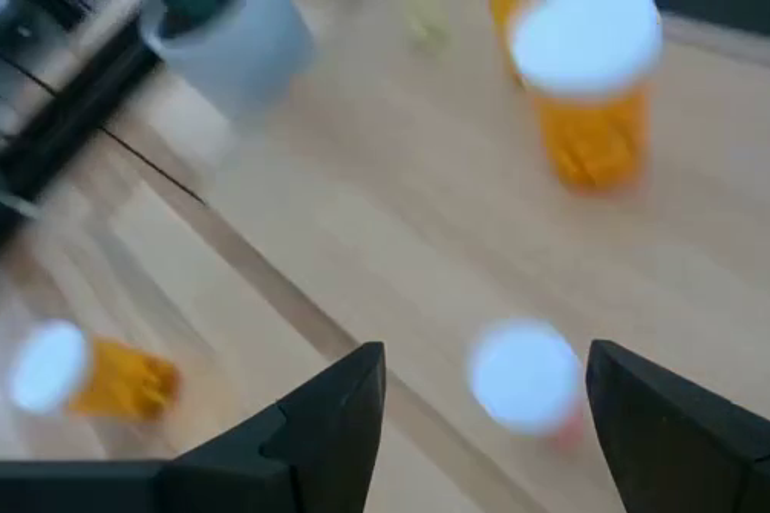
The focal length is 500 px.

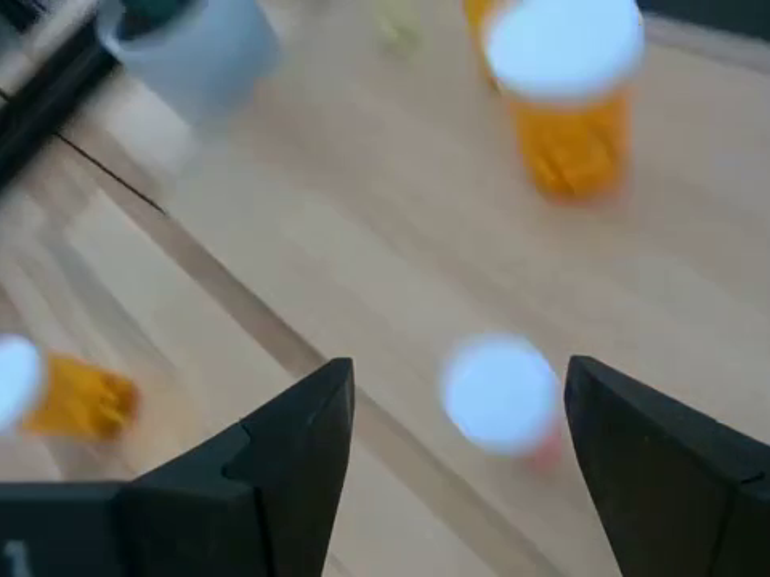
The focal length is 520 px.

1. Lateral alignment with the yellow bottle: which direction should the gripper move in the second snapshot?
Right
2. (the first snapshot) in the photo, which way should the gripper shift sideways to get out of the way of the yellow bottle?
Left
